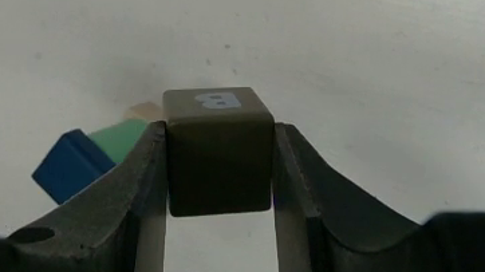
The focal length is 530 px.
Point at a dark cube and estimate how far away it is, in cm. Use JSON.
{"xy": [217, 137], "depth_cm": 14.1}
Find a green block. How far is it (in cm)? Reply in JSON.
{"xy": [119, 137], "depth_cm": 27.2}
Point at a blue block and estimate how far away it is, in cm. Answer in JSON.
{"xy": [70, 165], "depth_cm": 24.0}
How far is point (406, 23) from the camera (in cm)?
29.5
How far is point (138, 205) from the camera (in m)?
0.095
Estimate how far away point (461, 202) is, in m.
0.293
